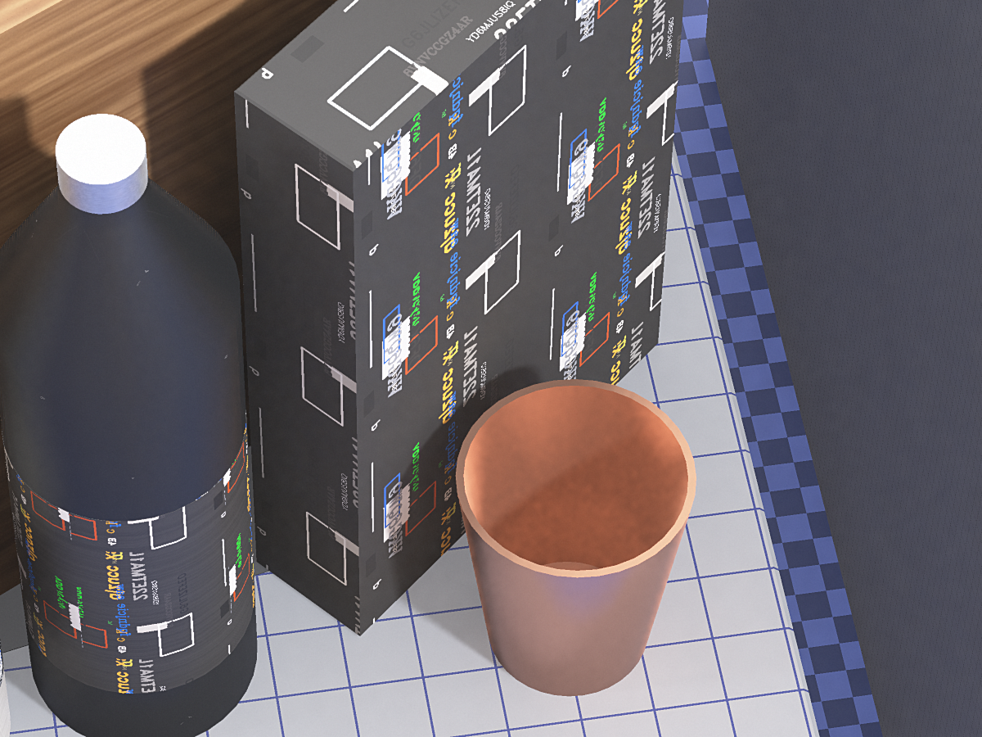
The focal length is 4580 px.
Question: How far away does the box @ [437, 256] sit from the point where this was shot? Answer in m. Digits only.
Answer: 1.64

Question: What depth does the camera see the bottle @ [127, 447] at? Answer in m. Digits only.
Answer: 1.59

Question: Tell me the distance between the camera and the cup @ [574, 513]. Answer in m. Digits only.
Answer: 1.78

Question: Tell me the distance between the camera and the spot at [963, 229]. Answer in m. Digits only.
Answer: 2.26

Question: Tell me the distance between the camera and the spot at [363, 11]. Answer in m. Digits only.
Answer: 1.59

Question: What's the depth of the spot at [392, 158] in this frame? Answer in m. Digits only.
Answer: 1.57

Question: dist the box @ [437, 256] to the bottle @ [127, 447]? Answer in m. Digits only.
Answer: 0.14

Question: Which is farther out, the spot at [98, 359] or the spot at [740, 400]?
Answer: spot at [740, 400]

